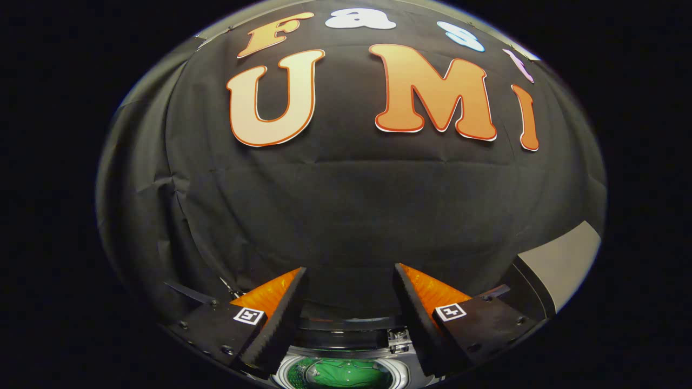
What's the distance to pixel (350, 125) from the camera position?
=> 39.7 centimeters
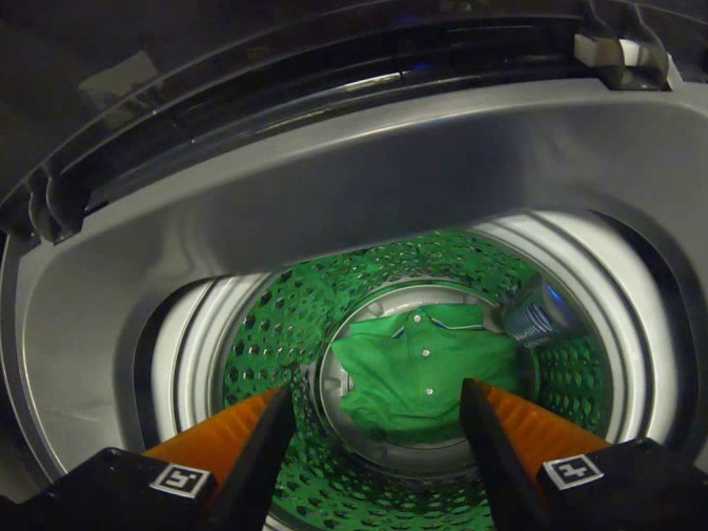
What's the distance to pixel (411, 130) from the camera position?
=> 8.3 centimeters
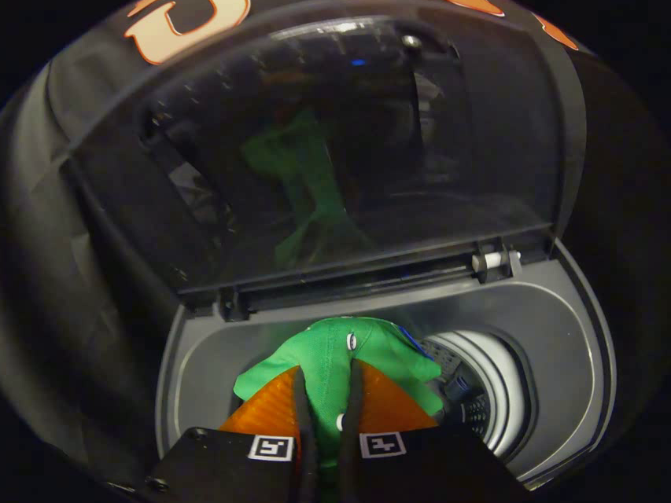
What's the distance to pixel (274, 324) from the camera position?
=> 18.5 centimeters
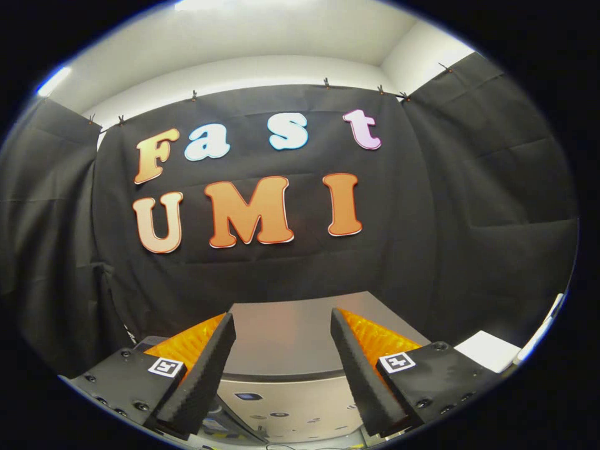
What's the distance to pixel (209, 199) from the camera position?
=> 86.9 centimeters
